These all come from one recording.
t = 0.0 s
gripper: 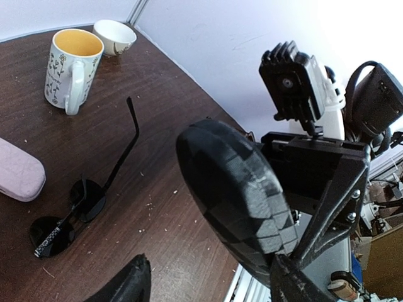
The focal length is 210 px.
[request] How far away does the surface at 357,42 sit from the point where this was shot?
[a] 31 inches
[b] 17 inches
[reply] b
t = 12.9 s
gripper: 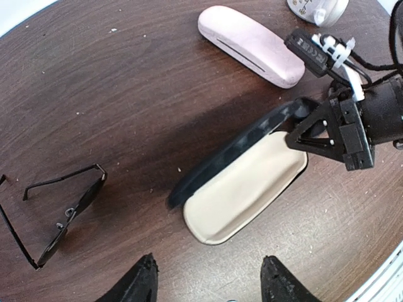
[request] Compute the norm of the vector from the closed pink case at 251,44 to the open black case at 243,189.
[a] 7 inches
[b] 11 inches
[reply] a
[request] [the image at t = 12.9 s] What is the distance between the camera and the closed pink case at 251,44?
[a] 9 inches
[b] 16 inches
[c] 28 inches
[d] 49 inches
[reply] a
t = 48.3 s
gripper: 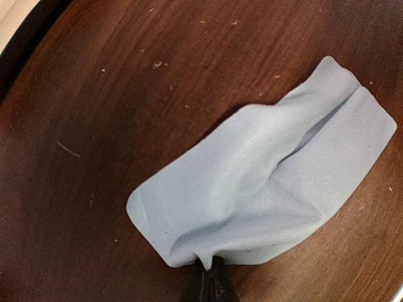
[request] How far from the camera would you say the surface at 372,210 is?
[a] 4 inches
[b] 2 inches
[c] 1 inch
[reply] a
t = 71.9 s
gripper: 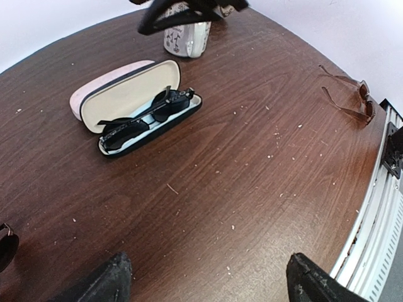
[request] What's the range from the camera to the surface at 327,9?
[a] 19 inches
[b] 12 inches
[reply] a
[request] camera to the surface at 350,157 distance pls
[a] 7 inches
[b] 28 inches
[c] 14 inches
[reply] c
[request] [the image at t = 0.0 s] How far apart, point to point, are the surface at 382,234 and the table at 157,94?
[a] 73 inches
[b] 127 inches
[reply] b
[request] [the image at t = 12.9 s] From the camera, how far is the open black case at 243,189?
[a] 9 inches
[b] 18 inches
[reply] a
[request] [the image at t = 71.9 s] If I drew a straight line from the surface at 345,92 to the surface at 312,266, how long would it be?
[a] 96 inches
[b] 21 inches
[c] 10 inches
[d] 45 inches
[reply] b
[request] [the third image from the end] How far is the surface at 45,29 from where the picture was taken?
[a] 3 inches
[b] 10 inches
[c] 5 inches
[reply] b
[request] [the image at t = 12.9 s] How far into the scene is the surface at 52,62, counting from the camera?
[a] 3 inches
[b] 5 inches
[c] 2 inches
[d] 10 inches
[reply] d
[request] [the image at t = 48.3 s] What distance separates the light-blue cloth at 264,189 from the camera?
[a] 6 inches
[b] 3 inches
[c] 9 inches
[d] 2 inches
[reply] b
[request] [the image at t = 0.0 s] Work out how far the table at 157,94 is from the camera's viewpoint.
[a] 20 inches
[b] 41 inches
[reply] a
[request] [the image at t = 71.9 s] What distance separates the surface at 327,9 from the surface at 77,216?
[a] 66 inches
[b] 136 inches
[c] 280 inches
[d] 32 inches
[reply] d
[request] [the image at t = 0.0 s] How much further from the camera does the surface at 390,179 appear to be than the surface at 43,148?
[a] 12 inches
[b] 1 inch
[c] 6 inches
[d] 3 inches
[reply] a
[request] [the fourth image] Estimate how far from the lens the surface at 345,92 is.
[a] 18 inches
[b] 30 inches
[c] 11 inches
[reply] a
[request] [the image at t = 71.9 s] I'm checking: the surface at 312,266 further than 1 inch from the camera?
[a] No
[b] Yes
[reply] b
